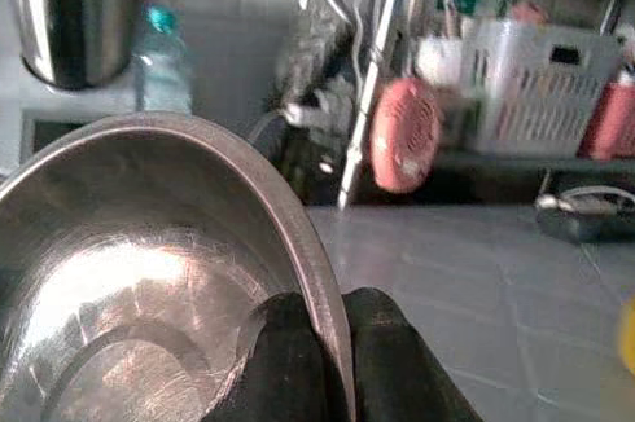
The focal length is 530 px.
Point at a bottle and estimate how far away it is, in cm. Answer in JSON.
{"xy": [162, 58], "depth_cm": 57.8}
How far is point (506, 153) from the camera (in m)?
0.835
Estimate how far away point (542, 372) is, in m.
0.363
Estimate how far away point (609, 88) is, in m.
0.869
